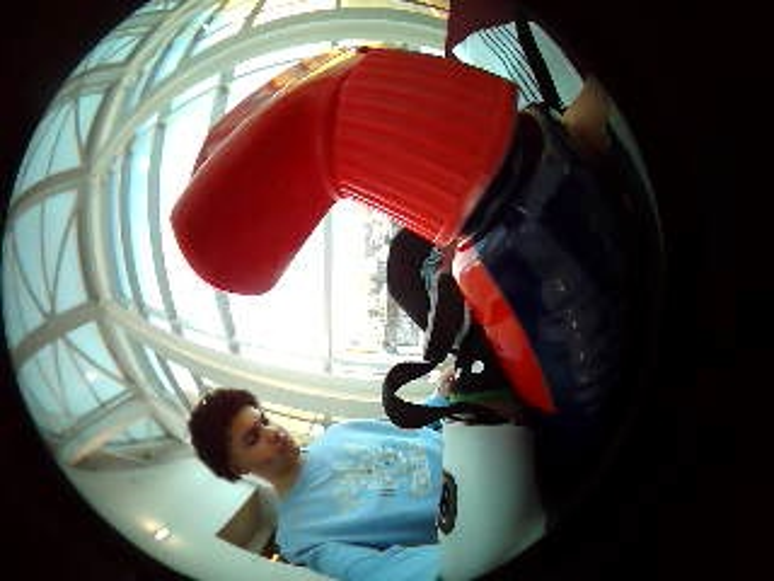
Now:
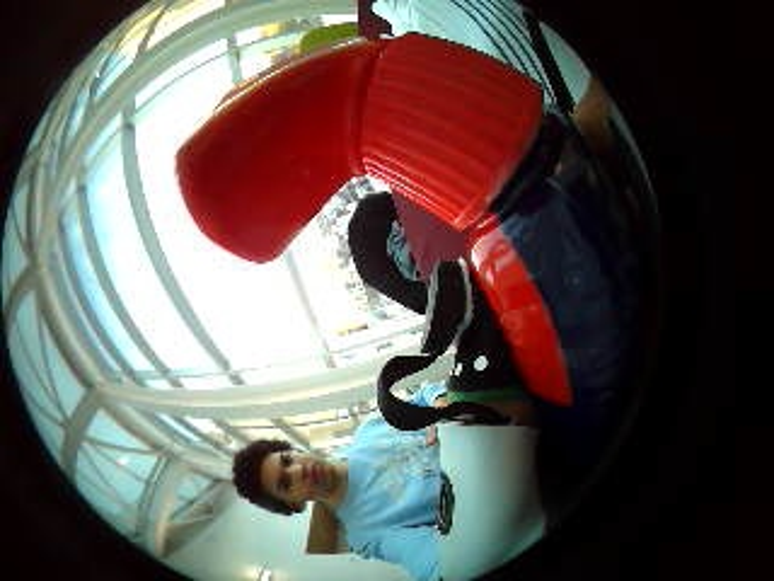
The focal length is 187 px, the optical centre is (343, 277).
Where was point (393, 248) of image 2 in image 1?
[427, 269]
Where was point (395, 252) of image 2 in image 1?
[428, 274]
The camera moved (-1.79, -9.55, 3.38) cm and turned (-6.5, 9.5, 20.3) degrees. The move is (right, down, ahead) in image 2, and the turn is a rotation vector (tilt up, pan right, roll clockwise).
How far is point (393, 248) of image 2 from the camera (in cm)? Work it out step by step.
Match in image 1: (427, 269)
Lens distortion: small
With the camera's turn undone = (427, 269) rotated by (6.5, -9.5, -20.3) degrees = (383, 227)
Parallax in y = 227 - 248 = -21 px
Pixels from centre = 227 - 277 = -50 px
Depth = (focal length * move down - pixels from centre * move ahead) / parallax = (187 * (-9.55) - (-50) * 3.38) / (-21) = (-1785.85 - (-169)) / (-21) = -1616.85 / (-21) = 77.0 cm
